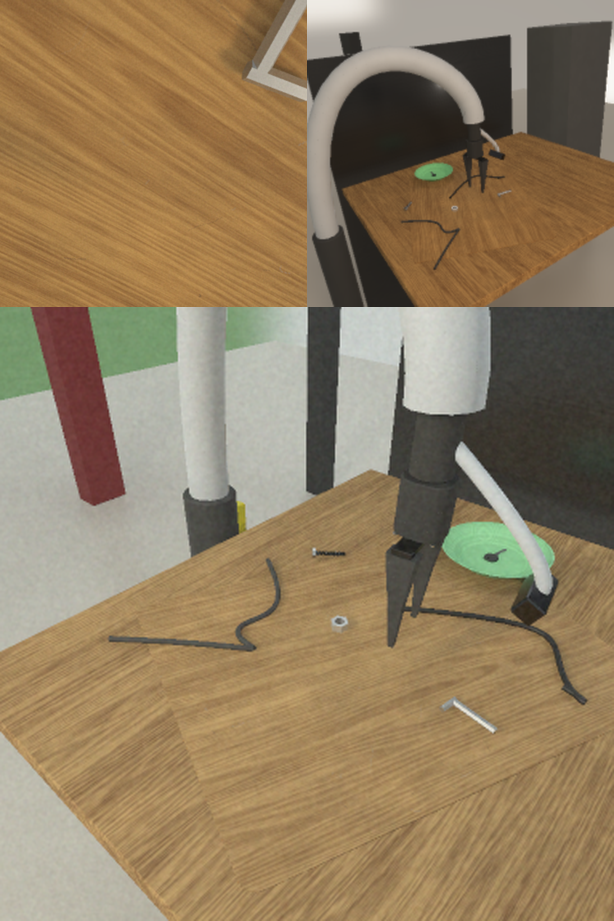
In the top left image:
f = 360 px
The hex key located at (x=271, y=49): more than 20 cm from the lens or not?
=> no
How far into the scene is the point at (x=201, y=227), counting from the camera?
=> 15.7 cm
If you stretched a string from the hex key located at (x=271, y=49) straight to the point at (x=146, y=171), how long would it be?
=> 6.2 cm
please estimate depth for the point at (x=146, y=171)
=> 14.2 cm
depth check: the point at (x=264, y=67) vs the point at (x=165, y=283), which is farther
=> the point at (x=165, y=283)
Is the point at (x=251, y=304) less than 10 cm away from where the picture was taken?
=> no
